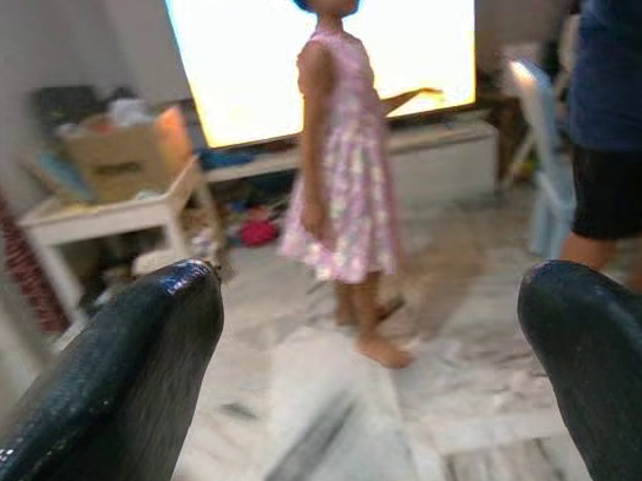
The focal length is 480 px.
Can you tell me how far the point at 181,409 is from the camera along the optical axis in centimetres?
8.3

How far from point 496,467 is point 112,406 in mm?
1081

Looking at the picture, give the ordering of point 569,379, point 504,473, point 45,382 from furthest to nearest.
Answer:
1. point 504,473
2. point 569,379
3. point 45,382

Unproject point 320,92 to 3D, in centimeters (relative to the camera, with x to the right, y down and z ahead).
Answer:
(0.0, -30.9, 101.9)

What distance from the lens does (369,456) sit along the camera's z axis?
1041 mm

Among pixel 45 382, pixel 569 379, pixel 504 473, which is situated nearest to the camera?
pixel 45 382

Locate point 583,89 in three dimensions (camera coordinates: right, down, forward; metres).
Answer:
(0.514, -0.297, 0.922)

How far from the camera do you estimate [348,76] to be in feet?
3.343

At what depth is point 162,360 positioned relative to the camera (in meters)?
0.072

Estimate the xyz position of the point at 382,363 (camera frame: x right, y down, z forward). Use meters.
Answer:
(0.166, 0.331, 1.270)

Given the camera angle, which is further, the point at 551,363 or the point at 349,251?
the point at 349,251

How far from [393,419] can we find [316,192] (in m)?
0.560

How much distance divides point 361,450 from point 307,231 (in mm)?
511

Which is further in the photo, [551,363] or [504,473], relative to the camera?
[504,473]

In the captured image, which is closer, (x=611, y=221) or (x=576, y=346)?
(x=576, y=346)

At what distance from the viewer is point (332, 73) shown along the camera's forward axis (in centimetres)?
101.3

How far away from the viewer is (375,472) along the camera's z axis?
3.304 feet

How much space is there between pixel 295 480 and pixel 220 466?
0.625ft

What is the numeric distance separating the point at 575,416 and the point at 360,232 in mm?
1032

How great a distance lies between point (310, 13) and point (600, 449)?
1.121 metres

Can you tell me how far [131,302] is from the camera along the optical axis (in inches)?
2.97

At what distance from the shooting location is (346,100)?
1035 millimetres

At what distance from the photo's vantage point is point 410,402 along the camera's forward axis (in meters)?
1.152
